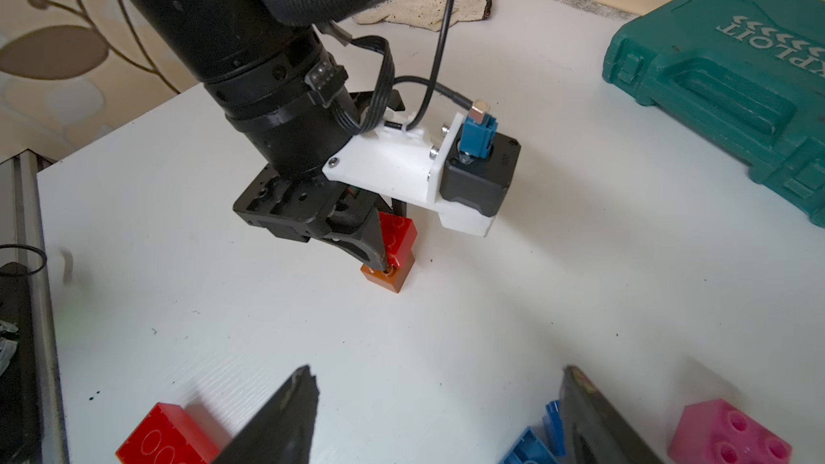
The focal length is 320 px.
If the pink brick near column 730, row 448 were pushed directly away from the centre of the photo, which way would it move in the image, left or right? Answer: right
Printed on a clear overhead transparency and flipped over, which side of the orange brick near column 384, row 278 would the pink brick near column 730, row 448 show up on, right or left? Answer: left
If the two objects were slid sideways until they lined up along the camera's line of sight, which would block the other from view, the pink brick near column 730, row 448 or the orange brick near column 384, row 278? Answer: the pink brick
